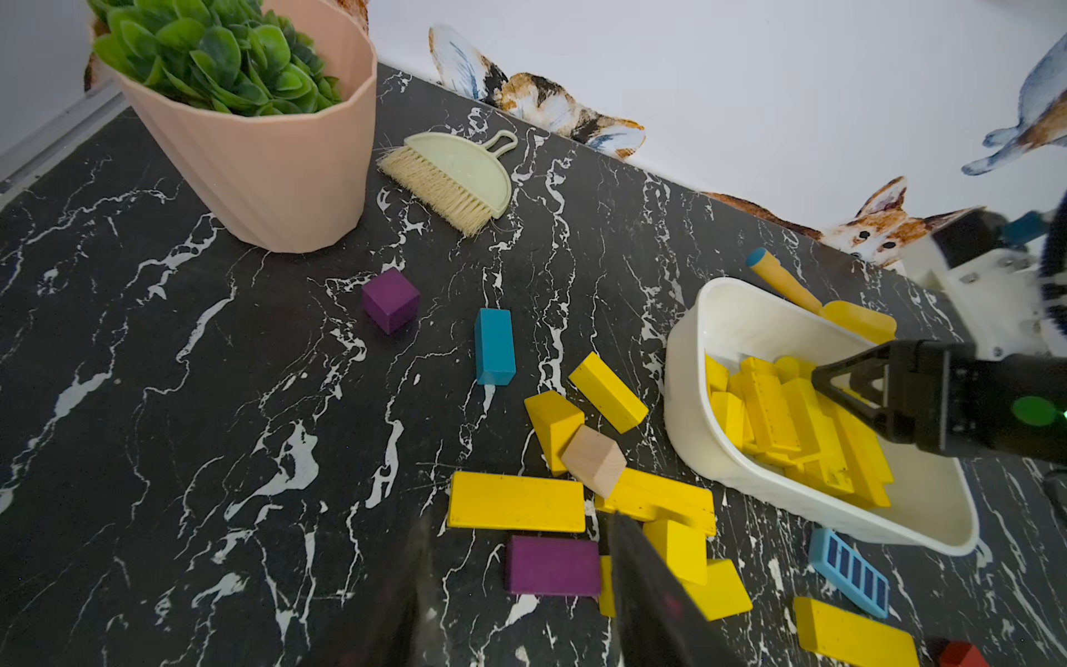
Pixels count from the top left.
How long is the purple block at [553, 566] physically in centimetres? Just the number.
5.9
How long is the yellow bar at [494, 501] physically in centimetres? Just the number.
8.9
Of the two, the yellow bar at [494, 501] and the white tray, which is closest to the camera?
yellow bar
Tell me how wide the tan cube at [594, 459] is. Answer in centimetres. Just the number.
3.9
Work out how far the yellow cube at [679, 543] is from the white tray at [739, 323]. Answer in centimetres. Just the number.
20.4
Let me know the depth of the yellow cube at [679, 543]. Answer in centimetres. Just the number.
24.3
